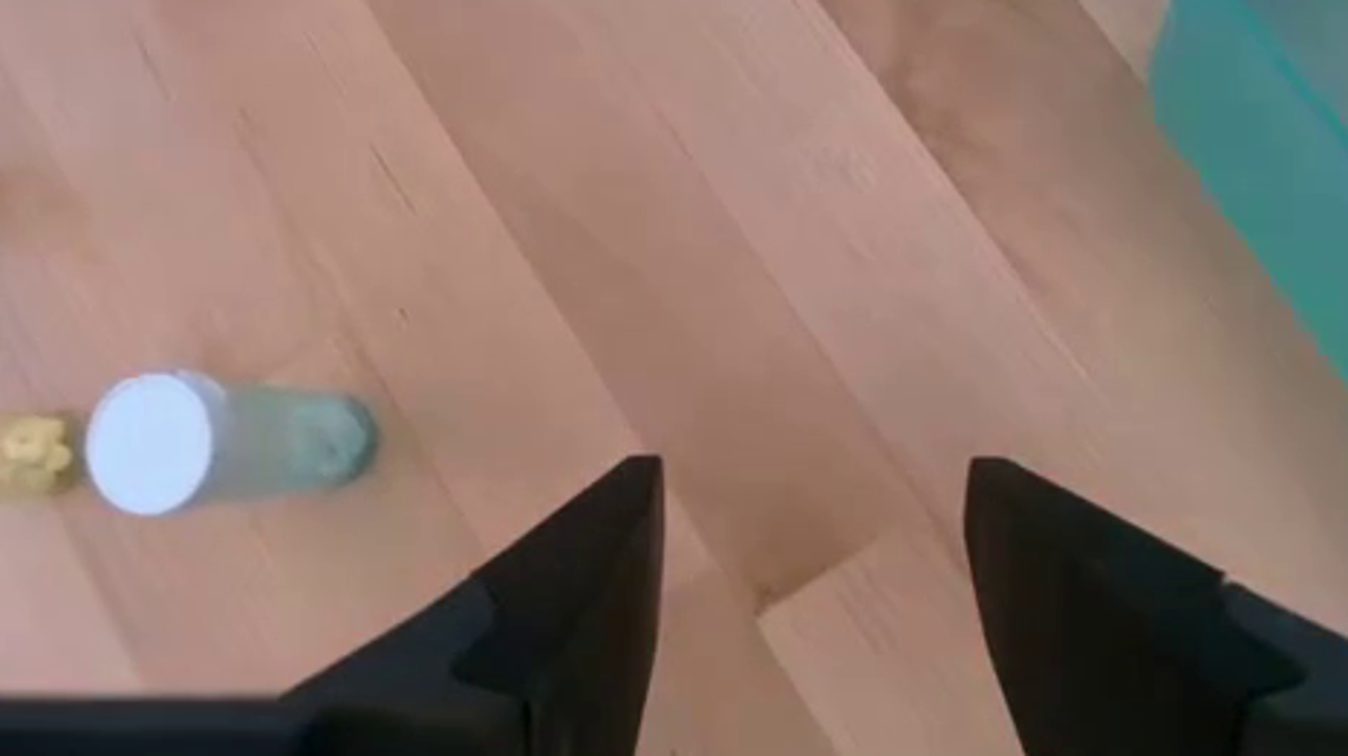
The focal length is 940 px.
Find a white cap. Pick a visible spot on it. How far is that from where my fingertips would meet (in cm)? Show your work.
Where the fingertips would meet: at (828, 505), depth ≈ 10.9 cm
White cap: at (157, 419), depth ≈ 16.6 cm
Forward = object depth - fingertip depth = 16.6 - 10.9 = 5.7 cm
Right of the fingertips ≈ -11.4 cm
Down from the fingertips ≈ -0.5 cm
Distance = sqrt(forward^2 + right^2 + down^2) = sqrt(5.7^2 + (-11.4)^2 + (-0.5)^2) = 12.8 cm
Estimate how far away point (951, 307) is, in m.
0.204
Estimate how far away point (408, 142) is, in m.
0.227
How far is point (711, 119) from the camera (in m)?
0.216
